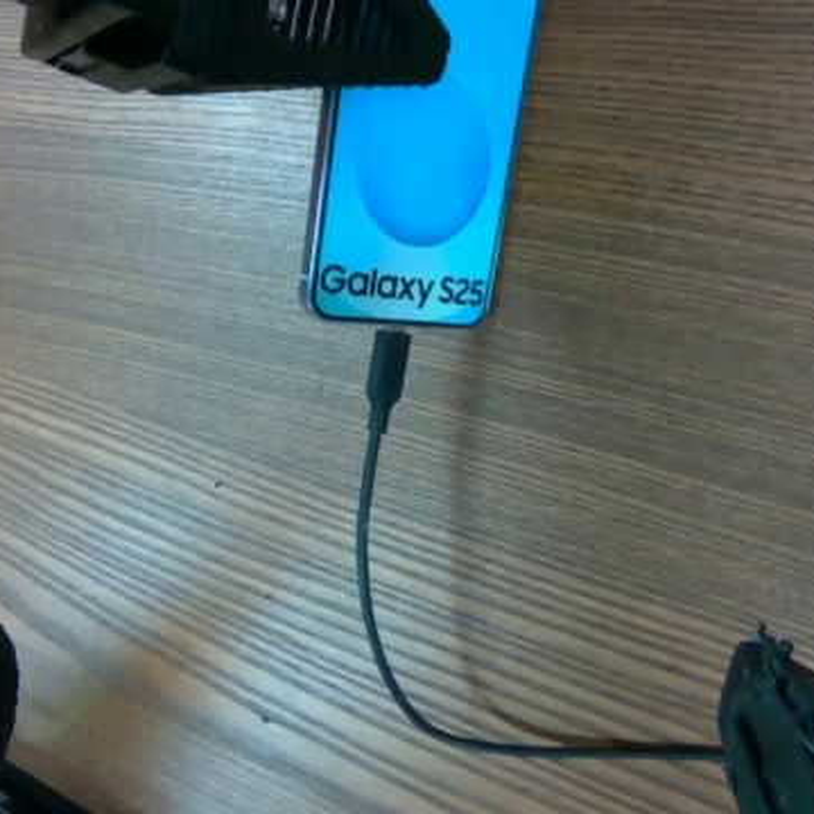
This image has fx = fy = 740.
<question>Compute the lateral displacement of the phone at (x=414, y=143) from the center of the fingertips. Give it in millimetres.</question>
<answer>14 millimetres to the right.</answer>
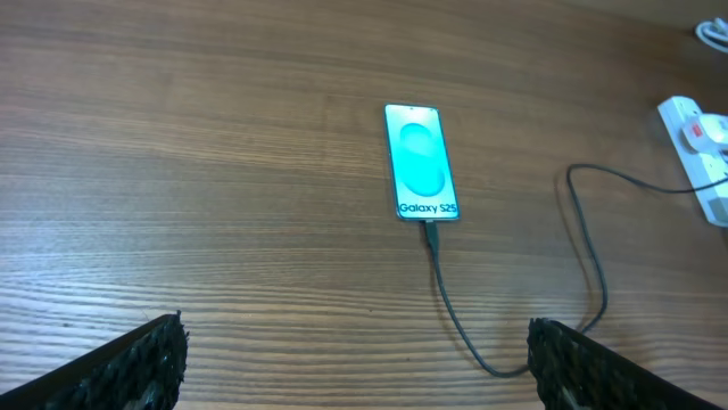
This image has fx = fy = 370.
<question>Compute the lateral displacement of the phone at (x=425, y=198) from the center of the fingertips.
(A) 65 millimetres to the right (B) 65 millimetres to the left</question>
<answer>A</answer>
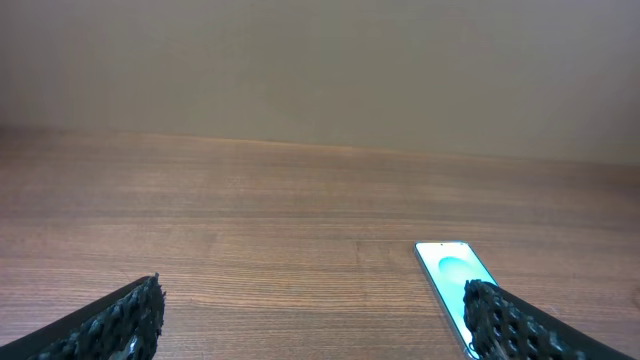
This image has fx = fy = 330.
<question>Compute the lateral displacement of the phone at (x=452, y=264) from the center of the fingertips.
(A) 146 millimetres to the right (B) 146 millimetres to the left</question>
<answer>A</answer>
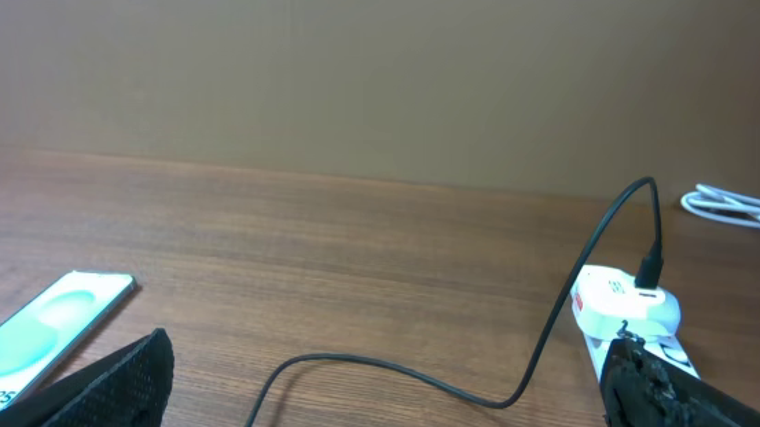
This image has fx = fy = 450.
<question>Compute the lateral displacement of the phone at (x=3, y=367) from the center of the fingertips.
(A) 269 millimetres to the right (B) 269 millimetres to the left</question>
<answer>B</answer>
